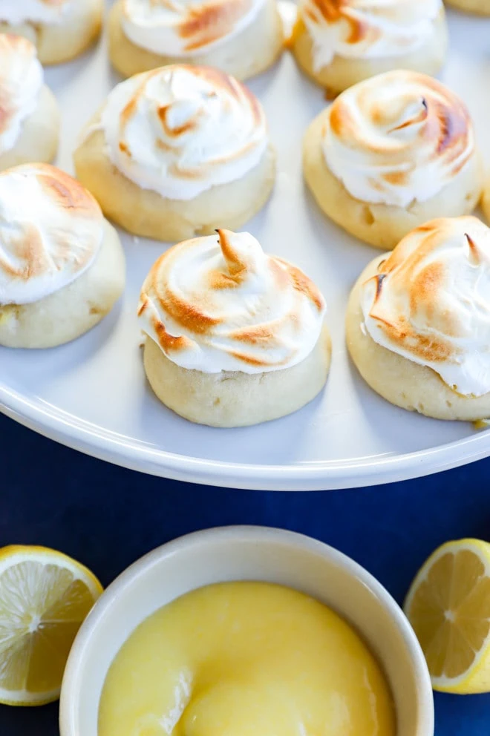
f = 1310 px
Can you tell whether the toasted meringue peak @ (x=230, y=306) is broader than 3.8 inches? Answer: No
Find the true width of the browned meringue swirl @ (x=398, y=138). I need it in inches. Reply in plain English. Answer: That'd be about 1.7 inches.
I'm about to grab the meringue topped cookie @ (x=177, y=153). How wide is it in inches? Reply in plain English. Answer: roughly 2.2 inches
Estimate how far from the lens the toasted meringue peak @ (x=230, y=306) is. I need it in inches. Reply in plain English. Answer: The camera is 13.8 inches from the toasted meringue peak @ (x=230, y=306).
